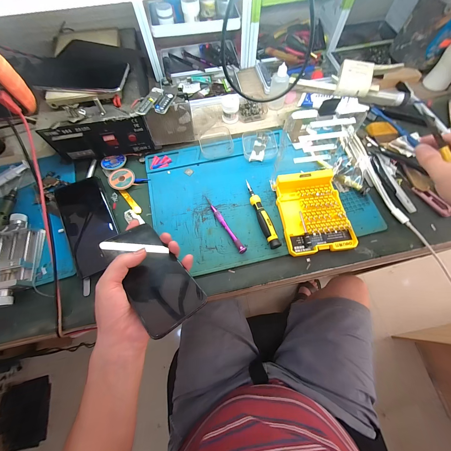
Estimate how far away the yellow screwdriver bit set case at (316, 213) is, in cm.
34.8
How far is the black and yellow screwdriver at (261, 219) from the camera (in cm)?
35.4
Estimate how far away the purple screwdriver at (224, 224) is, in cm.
35.3
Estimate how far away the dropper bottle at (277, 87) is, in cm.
43.9
